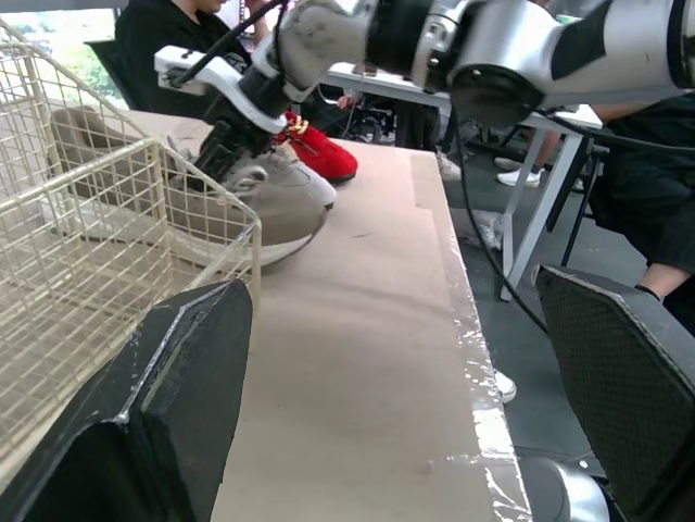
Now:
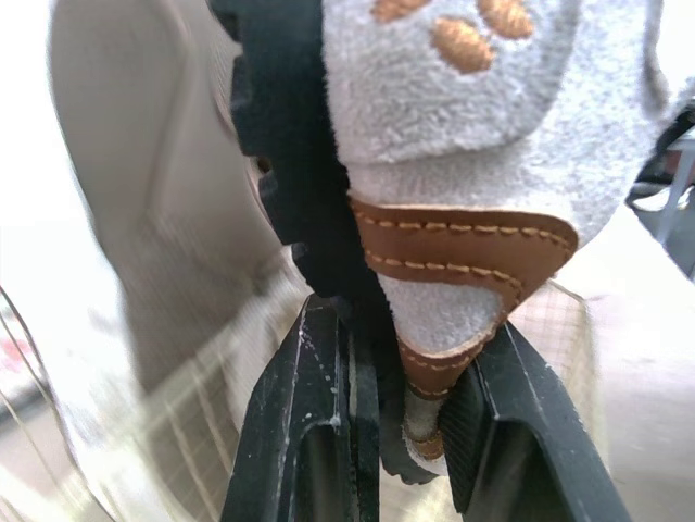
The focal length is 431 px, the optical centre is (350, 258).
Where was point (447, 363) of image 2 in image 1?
moved
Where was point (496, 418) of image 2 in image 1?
moved
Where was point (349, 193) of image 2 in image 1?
moved
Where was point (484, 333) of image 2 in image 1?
moved
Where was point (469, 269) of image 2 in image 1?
moved
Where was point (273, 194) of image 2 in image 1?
moved
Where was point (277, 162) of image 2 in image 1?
moved
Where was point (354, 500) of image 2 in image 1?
on the gripper
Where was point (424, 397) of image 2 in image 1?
on the gripper
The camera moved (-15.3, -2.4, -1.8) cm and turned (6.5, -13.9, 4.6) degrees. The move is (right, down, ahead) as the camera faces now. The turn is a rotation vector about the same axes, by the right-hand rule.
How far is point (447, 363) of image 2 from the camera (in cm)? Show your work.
In image 1: it moved, so can't triangulate
Depth ≈ 6.4 cm
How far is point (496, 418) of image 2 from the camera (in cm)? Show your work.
In image 1: it moved, so can't triangulate
Depth ≈ 6.0 cm
